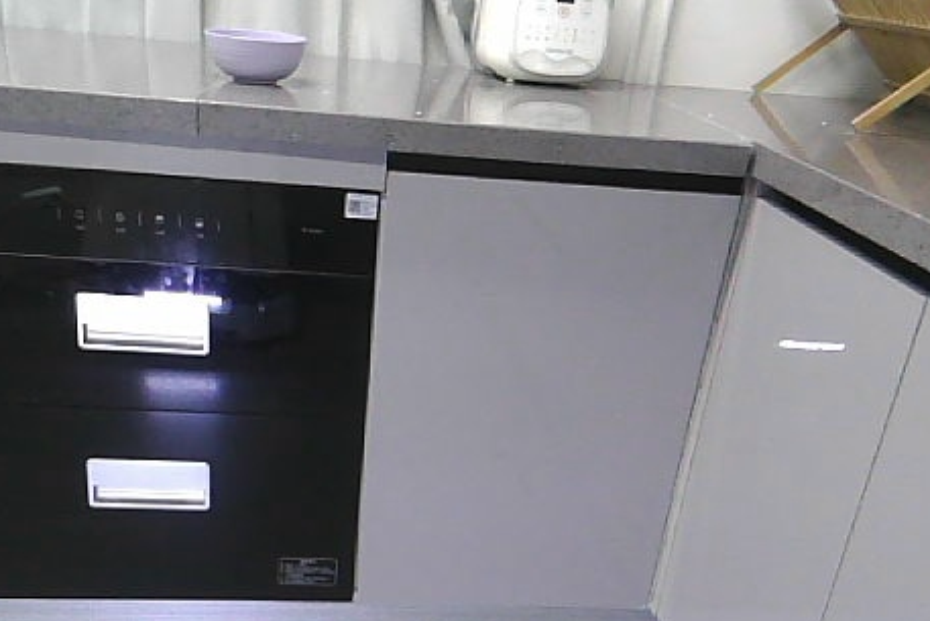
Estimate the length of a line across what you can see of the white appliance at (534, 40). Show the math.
Actual size ≈ 21.4 cm
Edge pixels: (473, 40), (607, 40)
Size in the image = 607 − 473 = 134 px
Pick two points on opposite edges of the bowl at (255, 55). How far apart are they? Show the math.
Actual size ≈ 11.2 cm
Edge pixels: (214, 55), (302, 55)
Size in the image = 302 − 214 = 88 px
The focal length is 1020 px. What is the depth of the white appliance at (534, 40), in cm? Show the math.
Depth = focal length × actual size ÷ size in the image = 1020 × 21.4 ÷ 134 = 162.9 cm
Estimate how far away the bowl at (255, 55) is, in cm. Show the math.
Depth = focal length × actual size ÷ size in the image = 1020 × 11.2 ÷ 88 = 129.8 cm
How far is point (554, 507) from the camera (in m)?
1.497
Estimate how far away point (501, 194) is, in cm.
126.6
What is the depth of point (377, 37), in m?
1.778
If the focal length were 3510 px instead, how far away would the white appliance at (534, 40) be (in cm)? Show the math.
Depth = focal length × actual size ÷ size in the image = 3510 × 21.4 ÷ 134 = 560.6 cm
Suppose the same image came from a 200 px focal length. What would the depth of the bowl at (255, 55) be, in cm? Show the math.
Depth = focal length × actual size ÷ size in the image = 200 × 11.2 ÷ 88 = 25.5 cm
